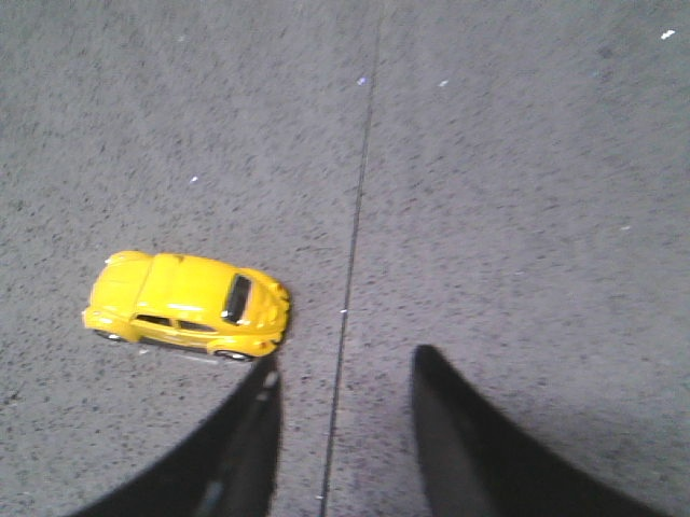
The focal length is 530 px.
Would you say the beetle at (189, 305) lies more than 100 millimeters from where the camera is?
Yep
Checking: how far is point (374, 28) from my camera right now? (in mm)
421 millimeters
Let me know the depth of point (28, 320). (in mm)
301 millimeters
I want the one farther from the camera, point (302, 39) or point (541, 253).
Point (302, 39)
